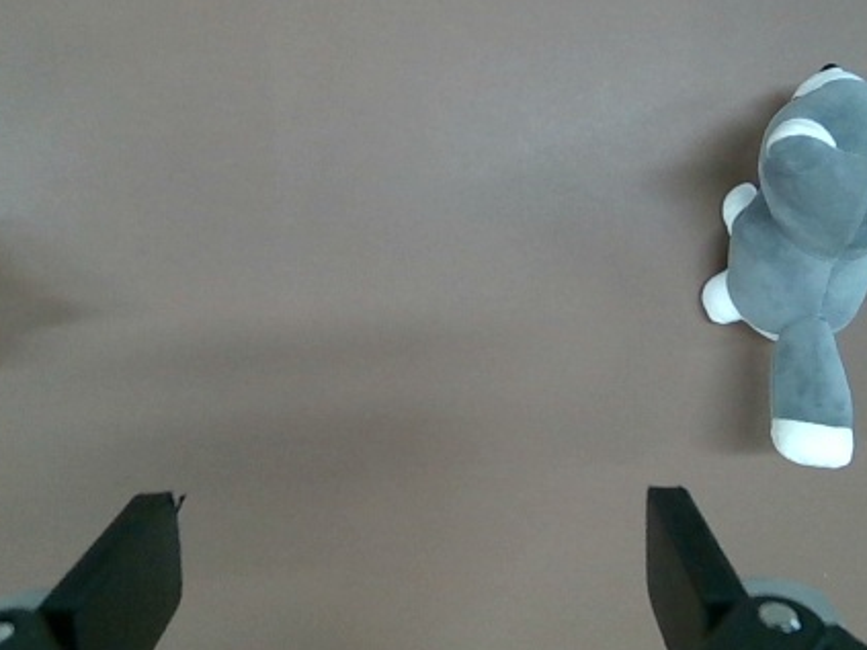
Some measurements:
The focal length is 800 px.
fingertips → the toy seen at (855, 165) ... 0.424 m
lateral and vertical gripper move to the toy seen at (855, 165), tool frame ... right 0.256 m / up 0.052 m
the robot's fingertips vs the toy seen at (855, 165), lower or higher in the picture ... lower
